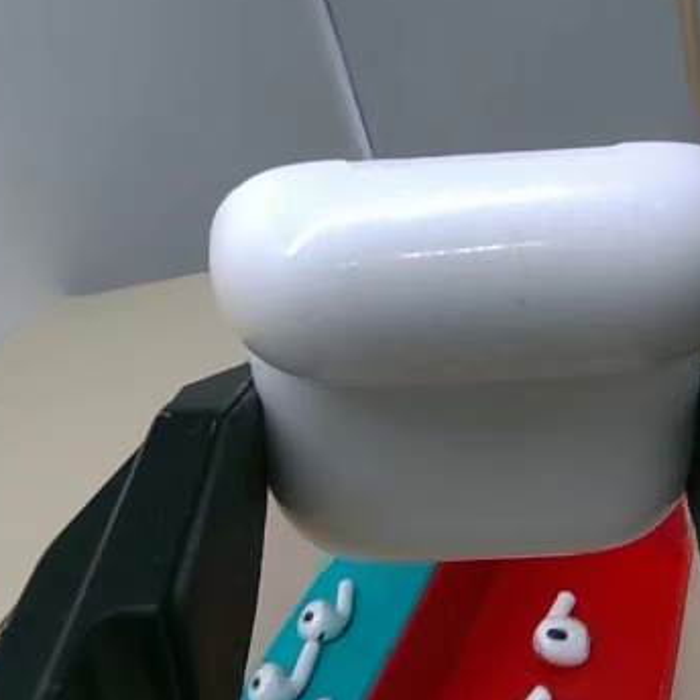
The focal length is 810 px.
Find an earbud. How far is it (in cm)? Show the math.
Position in the image: (560, 637)
Endpoints: (545, 618), (589, 647)
Size in pixels = √((589 - 545)² + (647 - 618)²) = 53 px
Physical size ≈ 1.6 cm
Distance from the camera = focal length · physical size / size in pixels = 810 · 1.6 / 53 = 24.5 cm
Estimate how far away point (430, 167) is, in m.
0.075
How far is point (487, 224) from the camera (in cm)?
7.0
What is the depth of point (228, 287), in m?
0.074
